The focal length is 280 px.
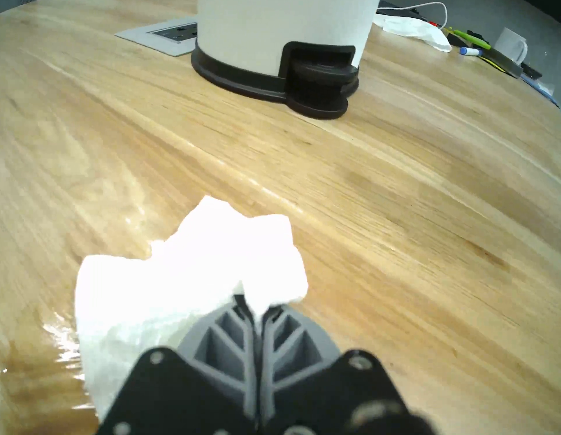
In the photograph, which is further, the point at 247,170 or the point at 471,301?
the point at 247,170

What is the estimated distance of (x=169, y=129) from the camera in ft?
0.634

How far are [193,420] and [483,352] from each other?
0.140m

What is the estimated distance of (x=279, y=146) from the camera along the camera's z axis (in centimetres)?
20.3

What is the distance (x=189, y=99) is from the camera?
22.7 centimetres

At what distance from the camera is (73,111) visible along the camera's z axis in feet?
0.627

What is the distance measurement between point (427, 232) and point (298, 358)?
128mm

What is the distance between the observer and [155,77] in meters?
0.245

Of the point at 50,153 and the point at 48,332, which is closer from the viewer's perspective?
the point at 48,332

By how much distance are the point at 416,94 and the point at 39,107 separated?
0.385 meters

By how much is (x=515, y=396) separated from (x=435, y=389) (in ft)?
0.159

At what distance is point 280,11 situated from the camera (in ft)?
0.657

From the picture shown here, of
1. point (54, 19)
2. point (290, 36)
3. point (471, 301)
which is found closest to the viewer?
point (471, 301)

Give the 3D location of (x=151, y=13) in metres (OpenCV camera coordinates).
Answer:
(-0.201, -0.329, 0.401)

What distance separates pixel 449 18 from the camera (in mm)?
812

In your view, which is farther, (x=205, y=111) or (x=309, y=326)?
(x=205, y=111)

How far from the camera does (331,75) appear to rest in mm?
214

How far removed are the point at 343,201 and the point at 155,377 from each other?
141 millimetres

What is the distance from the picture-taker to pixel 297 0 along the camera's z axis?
0.193 m

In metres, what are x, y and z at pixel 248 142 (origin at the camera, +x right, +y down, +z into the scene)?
(-0.022, -0.054, 0.199)

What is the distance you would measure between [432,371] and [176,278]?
118mm

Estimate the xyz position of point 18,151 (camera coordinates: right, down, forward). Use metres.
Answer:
(-0.172, -0.045, 0.154)

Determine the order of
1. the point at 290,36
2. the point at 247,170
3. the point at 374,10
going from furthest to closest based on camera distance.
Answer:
the point at 374,10 > the point at 290,36 > the point at 247,170
